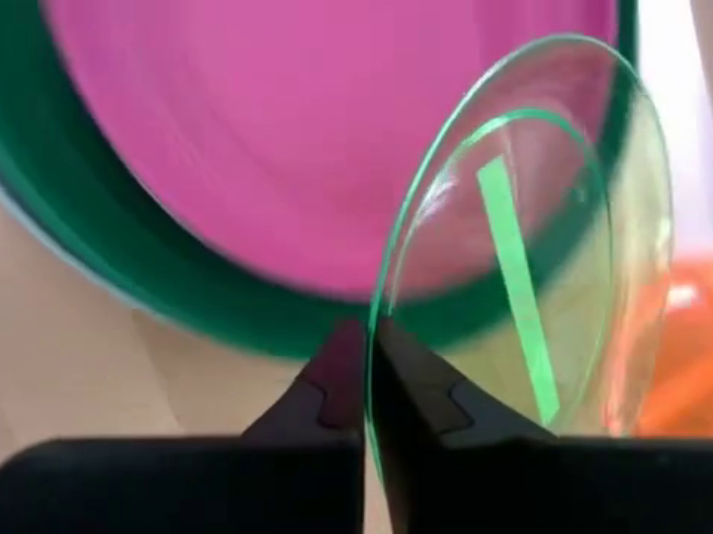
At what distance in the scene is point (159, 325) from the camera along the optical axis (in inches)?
6.40

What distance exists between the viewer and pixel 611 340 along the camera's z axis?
25.5 centimetres

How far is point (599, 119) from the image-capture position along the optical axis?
20.1 centimetres

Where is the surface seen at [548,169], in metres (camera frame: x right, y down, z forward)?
(0.074, -0.038, 0.193)

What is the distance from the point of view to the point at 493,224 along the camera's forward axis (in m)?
0.183

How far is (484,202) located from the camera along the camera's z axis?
181mm

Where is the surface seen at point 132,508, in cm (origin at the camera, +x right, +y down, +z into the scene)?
(-1.7, 1.8, 3.5)

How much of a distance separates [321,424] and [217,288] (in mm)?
90

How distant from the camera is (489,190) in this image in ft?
0.595

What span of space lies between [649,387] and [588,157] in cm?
15.1

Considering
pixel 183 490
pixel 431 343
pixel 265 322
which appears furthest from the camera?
pixel 431 343

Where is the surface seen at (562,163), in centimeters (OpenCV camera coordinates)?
(8.0, -4.1, 19.5)

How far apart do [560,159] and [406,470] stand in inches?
6.12

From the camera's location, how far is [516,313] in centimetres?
19.3

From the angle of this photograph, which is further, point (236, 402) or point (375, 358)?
point (236, 402)

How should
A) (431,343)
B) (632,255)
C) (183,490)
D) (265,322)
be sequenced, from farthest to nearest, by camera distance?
(632,255) → (431,343) → (265,322) → (183,490)

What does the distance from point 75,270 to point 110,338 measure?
25 mm

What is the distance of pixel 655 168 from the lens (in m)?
0.276

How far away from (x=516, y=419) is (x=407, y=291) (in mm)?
103

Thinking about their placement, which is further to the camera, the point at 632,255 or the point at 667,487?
the point at 632,255

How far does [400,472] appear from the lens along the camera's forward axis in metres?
0.083

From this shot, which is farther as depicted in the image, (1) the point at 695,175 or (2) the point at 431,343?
(1) the point at 695,175

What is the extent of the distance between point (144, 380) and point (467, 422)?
0.132 metres
